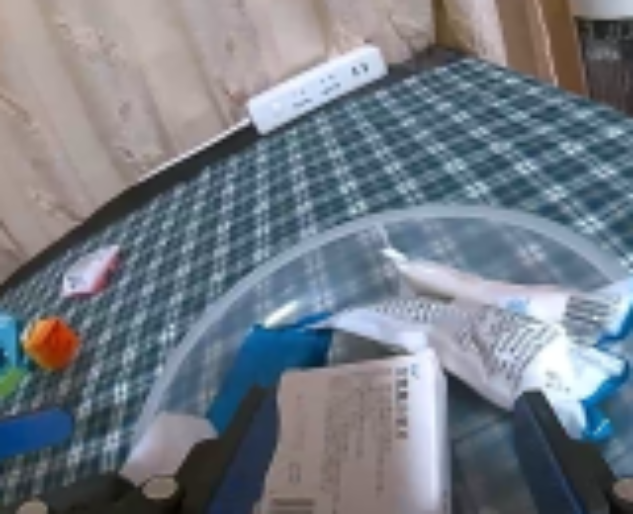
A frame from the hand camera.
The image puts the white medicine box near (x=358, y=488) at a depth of 13.7 cm.
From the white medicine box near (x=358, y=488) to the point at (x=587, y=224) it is 18.2 cm.
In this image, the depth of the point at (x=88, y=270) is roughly 43.0 cm.
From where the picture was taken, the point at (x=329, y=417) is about 16.1 cm away.
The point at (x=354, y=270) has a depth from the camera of 25.5 cm.
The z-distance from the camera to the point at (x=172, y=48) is 54.1 cm.
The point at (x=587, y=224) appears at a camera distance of 21.9 cm.
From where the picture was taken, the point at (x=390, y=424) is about 14.8 cm away.
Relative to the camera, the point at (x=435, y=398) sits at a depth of 14.9 cm.
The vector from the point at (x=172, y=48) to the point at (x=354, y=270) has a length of 45.1 cm.
